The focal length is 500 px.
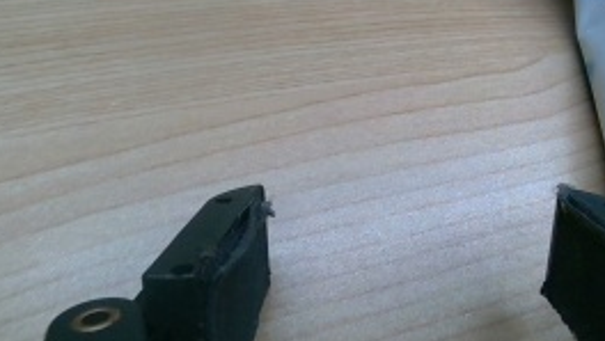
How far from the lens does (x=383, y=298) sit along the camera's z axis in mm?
108

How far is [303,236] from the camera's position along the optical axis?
0.380 ft

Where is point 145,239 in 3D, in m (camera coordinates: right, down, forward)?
(-0.034, 0.015, 0.115)

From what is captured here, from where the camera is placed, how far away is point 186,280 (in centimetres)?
6.6

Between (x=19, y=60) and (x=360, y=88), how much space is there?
0.090m

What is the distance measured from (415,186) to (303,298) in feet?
0.132

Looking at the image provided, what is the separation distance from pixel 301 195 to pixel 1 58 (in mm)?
88

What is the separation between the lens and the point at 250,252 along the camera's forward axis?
8.3 cm

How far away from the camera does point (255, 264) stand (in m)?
0.085

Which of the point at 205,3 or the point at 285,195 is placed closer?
the point at 285,195

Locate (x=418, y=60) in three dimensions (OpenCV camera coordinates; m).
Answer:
(0.035, -0.033, 0.147)

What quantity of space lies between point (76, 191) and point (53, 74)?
3.7 cm

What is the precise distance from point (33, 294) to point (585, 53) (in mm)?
157

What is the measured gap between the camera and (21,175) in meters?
0.123

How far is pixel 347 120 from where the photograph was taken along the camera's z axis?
0.440 ft

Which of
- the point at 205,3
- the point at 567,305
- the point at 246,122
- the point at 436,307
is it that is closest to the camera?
the point at 567,305

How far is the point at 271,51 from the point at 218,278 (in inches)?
3.55

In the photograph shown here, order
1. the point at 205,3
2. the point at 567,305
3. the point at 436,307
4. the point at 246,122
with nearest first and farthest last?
1. the point at 567,305
2. the point at 436,307
3. the point at 246,122
4. the point at 205,3

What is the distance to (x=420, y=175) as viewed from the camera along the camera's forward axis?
0.125 m

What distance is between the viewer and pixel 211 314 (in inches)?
2.67

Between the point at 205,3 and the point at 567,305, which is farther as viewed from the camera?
the point at 205,3

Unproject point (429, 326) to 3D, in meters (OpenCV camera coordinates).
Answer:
(0.028, 0.034, 0.105)

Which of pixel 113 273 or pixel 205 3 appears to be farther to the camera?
pixel 205 3
